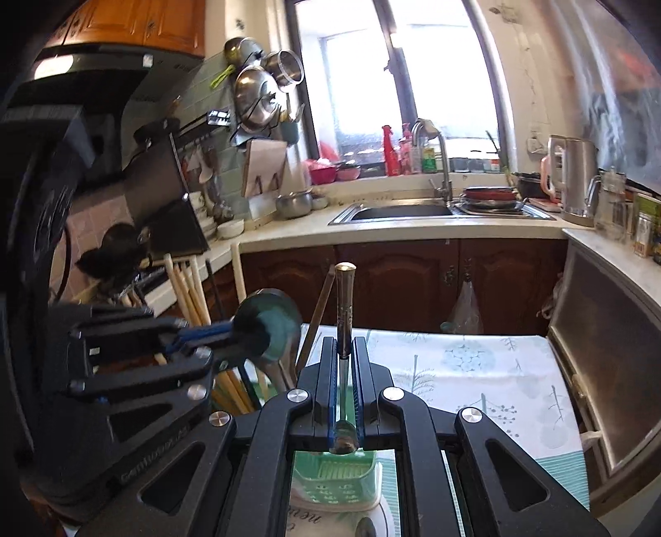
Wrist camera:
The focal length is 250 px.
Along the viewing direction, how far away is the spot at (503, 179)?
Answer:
1033 millimetres
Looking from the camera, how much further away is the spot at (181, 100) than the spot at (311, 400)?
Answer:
776 millimetres
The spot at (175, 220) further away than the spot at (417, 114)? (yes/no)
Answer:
no
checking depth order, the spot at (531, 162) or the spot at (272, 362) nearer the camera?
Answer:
the spot at (272, 362)
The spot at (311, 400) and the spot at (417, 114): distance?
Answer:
1525 millimetres
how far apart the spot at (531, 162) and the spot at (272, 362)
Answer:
1445 millimetres
